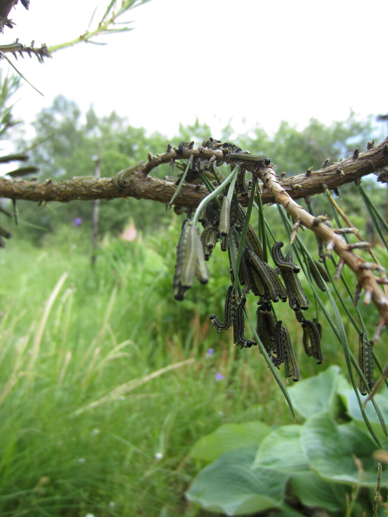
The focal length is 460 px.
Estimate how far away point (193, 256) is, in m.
0.14
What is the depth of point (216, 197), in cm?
20.0
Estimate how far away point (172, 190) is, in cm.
23.8
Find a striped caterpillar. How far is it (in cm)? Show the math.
Pixel: (365, 362)
Endpoints: (364, 331), (365, 393)
Span in the image = √((365 - 364)² + (393 - 331)²) = 62 px
Actual span ≈ 2.4 cm
Distance from the camera = focal length × actual span / span in the image = 460 × 2.4 / 62 = 17.8 cm
